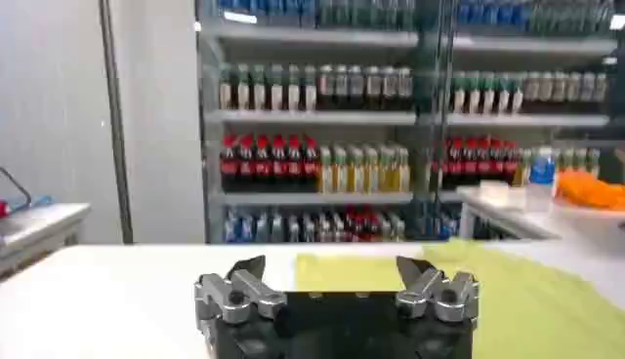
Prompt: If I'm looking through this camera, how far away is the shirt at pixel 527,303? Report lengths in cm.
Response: Roughly 52.0 centimeters.

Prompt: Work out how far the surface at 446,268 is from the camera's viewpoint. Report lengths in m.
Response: I'd estimate 0.638 meters.

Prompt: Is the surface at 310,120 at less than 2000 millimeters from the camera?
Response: Yes.

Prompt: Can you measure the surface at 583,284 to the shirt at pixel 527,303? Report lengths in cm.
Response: Looks like 15.6 centimeters.

